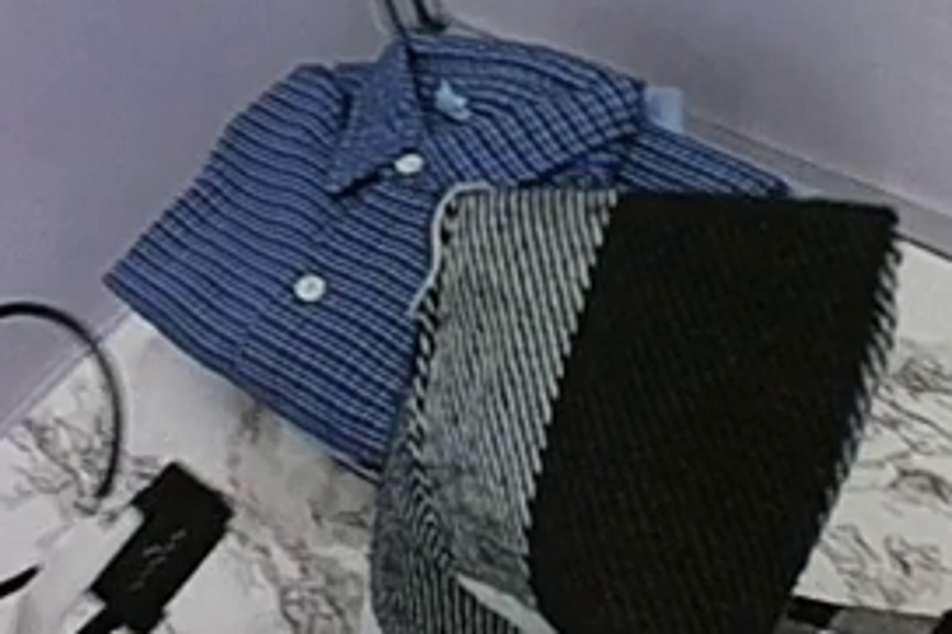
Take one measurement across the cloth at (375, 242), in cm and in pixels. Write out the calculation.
Physical span ≈ 24.1 cm
Opposite edges: (202, 363), (619, 73)
Span in pixels = √((619 - 202)² + (363 - 73)²) = 508 px
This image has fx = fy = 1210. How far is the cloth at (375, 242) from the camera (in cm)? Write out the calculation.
Depth = focal length × physical span / span in pixels = 1210 × 24.1 / 508 = 57.4 cm
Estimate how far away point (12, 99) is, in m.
0.631
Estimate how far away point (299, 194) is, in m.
0.578
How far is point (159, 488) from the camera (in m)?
0.335
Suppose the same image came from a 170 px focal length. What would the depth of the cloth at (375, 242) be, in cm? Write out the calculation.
Depth = focal length × physical span / span in pixels = 170 × 24.1 / 508 = 8.1 cm
